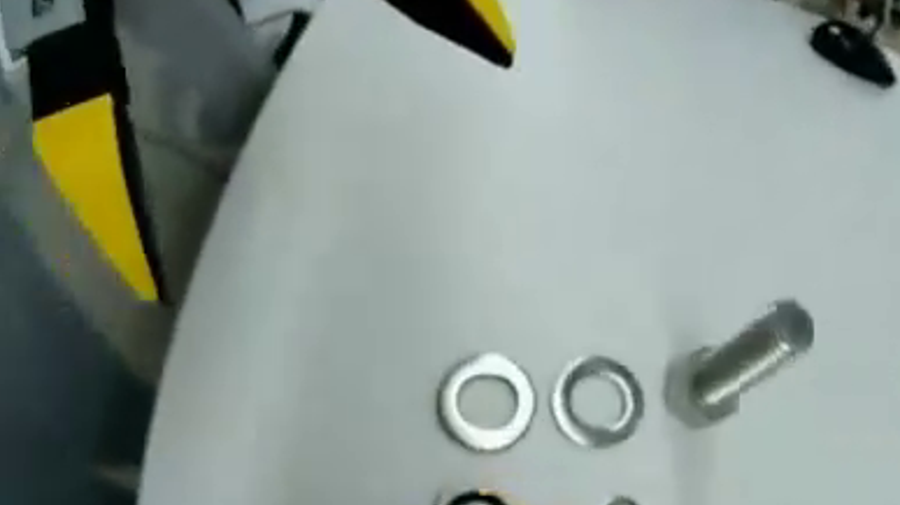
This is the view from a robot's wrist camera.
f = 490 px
Spin the picture half a turn in its own plane. Which side of the small washer at x=491, y=366 is the large bolt at x=708, y=382 on then, left or right?

left

If the large bolt at x=708, y=382 is going to bump into the small washer at x=491, y=366 by moving sideways, it has to move which way in the picture, right or left?

left

